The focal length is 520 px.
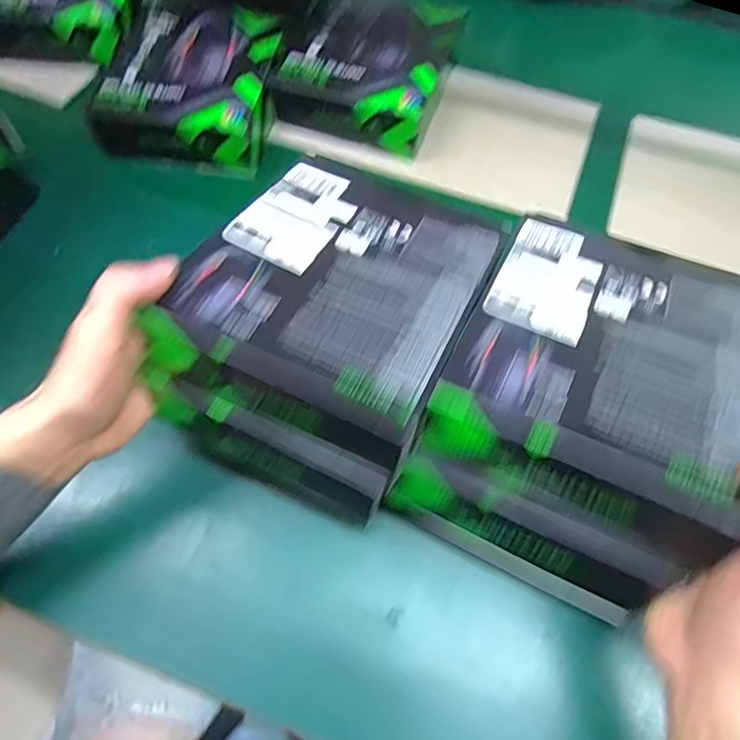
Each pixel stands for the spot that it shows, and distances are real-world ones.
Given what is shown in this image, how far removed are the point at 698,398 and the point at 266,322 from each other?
22.6cm

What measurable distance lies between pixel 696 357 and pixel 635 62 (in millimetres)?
624

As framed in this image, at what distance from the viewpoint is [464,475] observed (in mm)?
287

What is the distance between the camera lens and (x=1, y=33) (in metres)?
0.571

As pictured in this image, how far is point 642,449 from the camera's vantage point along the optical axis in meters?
0.245

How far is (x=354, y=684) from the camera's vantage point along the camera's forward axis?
50.0 centimetres

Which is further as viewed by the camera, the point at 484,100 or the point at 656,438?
the point at 484,100

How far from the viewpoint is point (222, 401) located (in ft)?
0.967

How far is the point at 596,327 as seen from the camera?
11.63 inches

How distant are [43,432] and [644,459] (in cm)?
29.6

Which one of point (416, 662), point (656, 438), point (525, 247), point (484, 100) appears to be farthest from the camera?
point (484, 100)

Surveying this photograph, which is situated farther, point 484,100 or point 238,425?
point 484,100

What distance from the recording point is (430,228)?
339mm

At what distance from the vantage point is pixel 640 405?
0.260 m

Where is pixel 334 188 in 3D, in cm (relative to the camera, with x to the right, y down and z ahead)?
(-2.4, -12.4, 35.5)

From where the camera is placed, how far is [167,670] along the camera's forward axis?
1.581 ft

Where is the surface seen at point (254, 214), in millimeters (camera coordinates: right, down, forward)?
(-72, -97, 325)

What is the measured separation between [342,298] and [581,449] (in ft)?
0.479

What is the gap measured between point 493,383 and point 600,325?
84 millimetres

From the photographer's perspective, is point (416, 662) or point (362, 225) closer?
point (362, 225)

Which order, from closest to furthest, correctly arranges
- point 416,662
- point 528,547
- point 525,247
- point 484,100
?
point 528,547
point 525,247
point 416,662
point 484,100

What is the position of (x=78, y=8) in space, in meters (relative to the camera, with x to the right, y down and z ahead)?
(-0.304, -0.378, 0.548)

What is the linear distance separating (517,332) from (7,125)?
43.7cm
